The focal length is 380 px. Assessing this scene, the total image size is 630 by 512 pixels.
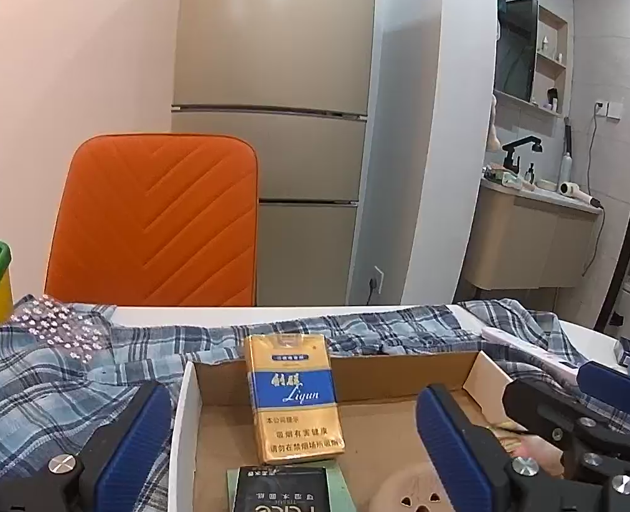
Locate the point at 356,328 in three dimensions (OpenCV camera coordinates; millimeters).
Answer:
(44, 75, 393)

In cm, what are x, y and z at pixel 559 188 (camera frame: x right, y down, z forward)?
(127.7, -37.4, 167.8)

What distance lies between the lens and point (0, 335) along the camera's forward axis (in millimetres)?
230

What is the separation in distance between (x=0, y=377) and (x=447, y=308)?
47.0 cm

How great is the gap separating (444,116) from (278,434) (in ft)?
3.82

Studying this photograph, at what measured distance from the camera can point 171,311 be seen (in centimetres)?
39.0

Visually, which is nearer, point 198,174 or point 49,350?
point 49,350

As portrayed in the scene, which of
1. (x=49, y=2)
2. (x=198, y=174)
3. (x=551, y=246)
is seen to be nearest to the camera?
(x=198, y=174)

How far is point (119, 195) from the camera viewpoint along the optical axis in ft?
1.79

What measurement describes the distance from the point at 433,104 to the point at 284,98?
502 mm

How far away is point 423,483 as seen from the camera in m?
0.19

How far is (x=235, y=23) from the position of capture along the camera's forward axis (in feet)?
2.70

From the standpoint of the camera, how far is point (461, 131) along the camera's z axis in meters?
1.17

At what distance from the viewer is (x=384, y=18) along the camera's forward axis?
1373 millimetres

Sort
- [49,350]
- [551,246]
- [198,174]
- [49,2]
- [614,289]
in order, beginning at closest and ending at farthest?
[49,350]
[198,174]
[49,2]
[551,246]
[614,289]

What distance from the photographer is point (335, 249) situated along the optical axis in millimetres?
1113

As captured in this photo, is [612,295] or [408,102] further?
[612,295]

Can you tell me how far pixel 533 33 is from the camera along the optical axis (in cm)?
145.9

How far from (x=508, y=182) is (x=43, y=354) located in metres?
1.42

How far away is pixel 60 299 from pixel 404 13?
1.44 m

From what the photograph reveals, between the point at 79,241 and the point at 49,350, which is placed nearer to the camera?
the point at 49,350

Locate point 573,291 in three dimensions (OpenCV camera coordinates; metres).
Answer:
(1.415, 0.163, 1.740)

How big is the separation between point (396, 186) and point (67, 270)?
113.0 cm
